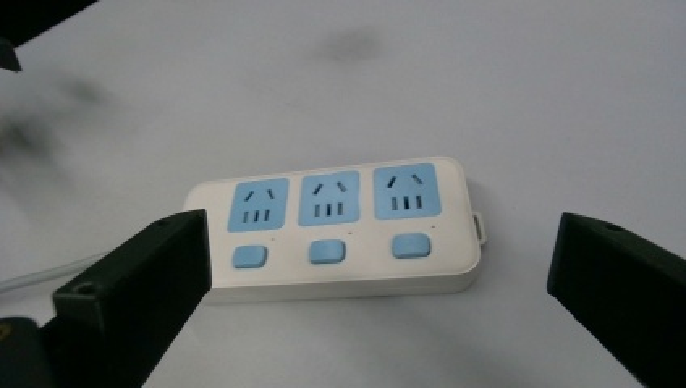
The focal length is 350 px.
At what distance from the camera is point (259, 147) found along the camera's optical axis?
271 millimetres

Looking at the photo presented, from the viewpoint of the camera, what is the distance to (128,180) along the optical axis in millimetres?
281

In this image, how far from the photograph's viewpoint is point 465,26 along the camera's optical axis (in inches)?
11.76

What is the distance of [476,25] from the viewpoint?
0.976 feet

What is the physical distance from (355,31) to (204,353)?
0.289 meters

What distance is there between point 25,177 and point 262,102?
0.734 feet

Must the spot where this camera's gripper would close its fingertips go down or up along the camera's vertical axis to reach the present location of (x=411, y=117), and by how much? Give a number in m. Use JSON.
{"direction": "up", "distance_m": 0.062}

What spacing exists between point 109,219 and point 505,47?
1.089ft

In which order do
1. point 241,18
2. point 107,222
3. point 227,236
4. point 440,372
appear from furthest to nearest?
point 241,18
point 107,222
point 227,236
point 440,372

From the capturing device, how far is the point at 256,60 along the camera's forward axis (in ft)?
1.103

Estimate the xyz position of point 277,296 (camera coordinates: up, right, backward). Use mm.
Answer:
(-56, -35, -191)

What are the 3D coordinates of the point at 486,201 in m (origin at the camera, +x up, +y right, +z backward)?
(-0.004, 0.086, -0.209)

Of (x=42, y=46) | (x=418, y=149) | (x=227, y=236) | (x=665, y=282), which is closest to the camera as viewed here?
(x=665, y=282)

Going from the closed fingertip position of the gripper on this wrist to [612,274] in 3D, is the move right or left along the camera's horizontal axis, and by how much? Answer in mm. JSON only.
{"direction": "right", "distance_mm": 47}

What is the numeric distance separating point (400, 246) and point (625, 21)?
0.258m

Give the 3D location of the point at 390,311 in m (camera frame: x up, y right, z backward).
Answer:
(-0.062, 0.025, -0.185)

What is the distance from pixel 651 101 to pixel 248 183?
257 mm

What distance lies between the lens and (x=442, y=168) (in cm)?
19.3

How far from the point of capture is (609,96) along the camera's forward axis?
22.9 cm

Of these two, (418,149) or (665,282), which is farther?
(418,149)

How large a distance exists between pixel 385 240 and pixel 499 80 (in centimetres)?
16.4

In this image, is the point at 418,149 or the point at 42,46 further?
the point at 42,46

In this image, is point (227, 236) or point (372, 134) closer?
point (227, 236)

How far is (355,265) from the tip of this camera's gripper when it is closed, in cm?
6.7

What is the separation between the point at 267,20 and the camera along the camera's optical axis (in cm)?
37.2

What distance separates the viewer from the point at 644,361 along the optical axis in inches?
2.64

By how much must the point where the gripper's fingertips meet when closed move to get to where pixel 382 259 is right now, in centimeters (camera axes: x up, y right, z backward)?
(-2.5, 1.1, -5.9)
